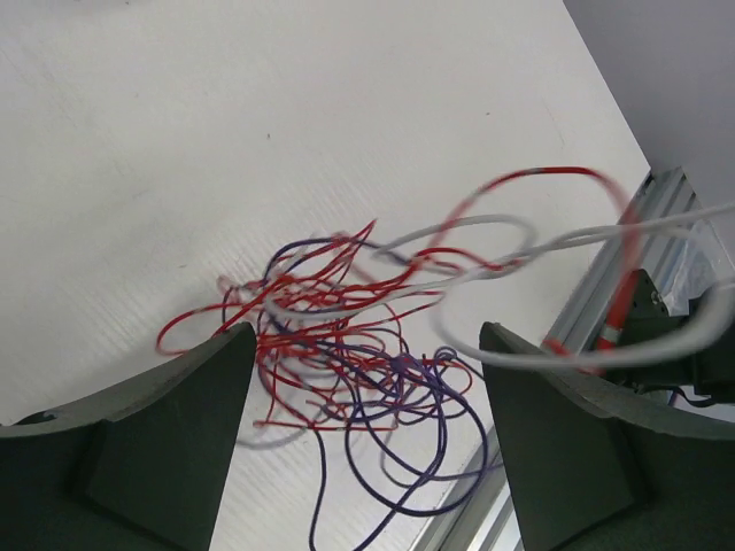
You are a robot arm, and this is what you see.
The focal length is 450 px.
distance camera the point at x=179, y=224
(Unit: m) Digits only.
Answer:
0.244
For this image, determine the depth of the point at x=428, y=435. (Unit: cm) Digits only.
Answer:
31.0
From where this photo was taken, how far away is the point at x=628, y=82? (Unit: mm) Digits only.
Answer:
565
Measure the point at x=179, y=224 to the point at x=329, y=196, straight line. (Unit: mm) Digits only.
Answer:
96
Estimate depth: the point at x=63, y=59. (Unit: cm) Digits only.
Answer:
22.6
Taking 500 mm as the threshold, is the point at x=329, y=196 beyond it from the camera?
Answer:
No
